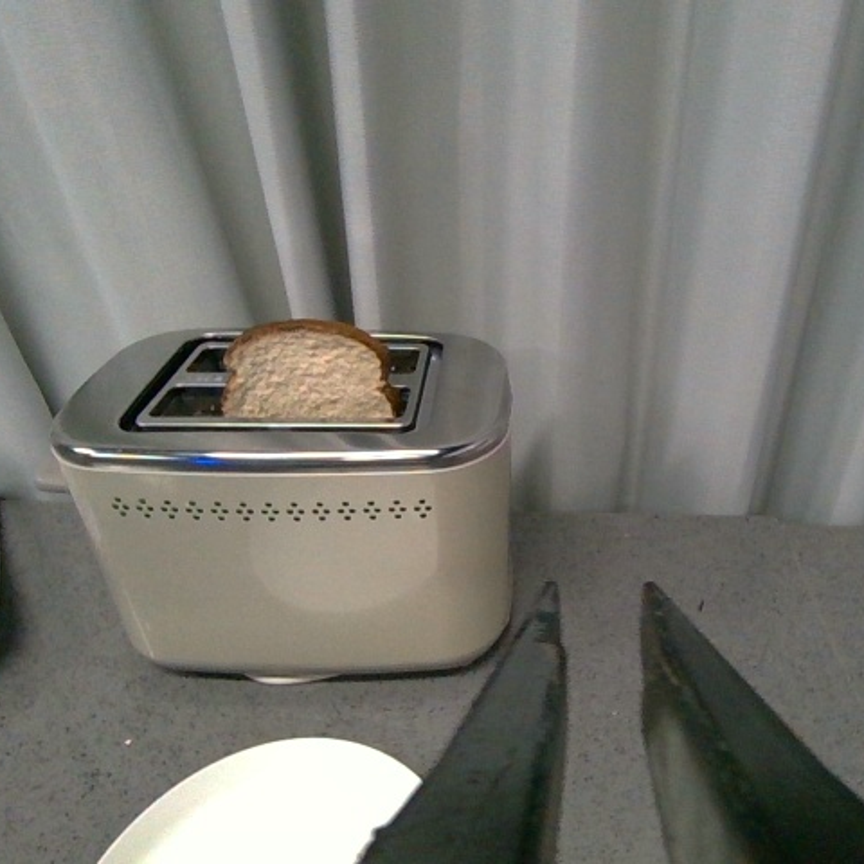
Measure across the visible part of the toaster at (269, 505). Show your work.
Real size ≈ 23.6 cm
Endpoints: (76, 505), (508, 505)
Apparent size = 508 - 76 = 432 px
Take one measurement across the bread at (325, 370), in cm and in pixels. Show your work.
Real size ≈ 8.9 cm
Endpoints: (227, 366), (387, 373)
Apparent size = √((387 - 227)² + (373 - 366)²) = 160 px
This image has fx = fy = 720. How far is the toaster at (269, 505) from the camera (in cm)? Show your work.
Depth = focal length · real size / apparent size = 720 · 23.6 / 432 = 39.3 cm
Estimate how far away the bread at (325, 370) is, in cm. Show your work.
Depth = focal length · real size / apparent size = 720 · 8.9 / 160 = 40.0 cm
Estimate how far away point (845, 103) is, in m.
0.463
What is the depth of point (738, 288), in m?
0.515
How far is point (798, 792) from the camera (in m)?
0.063
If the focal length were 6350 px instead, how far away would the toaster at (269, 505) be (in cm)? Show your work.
Depth = focal length · real size / apparent size = 6350 · 23.6 / 432 = 346.9 cm
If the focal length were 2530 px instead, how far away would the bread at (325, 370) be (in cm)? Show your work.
Depth = focal length · real size / apparent size = 2530 · 8.9 / 160 = 140.7 cm
